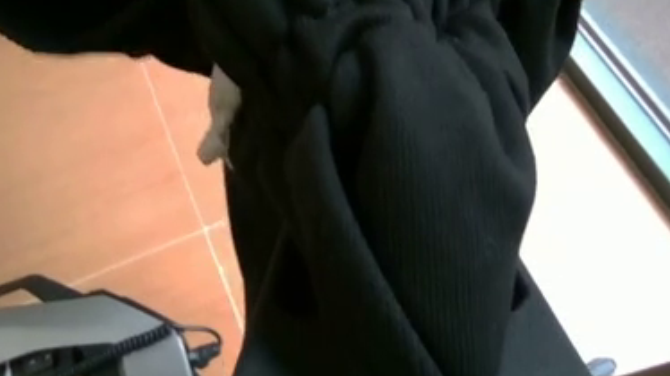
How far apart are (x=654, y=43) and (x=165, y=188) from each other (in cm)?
114.0

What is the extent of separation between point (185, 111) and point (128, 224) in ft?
1.011

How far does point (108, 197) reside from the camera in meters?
1.307

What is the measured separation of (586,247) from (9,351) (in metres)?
1.107

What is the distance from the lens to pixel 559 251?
1.234m

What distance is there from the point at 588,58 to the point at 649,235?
443mm

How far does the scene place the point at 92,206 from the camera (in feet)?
4.260

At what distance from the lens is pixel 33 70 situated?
1442 mm

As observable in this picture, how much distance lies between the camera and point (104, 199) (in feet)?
4.282

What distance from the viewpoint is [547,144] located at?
4.416ft

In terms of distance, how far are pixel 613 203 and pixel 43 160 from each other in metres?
1.304

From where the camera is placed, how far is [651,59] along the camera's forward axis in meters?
1.288

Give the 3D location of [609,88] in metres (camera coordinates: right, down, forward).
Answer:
(0.648, -0.235, 1.349)

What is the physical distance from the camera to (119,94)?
1418 mm

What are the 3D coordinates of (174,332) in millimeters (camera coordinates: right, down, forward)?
(-266, 238, 966)

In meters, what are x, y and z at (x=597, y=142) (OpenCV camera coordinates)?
(0.614, -0.108, 1.348)

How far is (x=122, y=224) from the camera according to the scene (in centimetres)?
128.2

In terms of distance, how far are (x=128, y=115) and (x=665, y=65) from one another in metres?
1.245
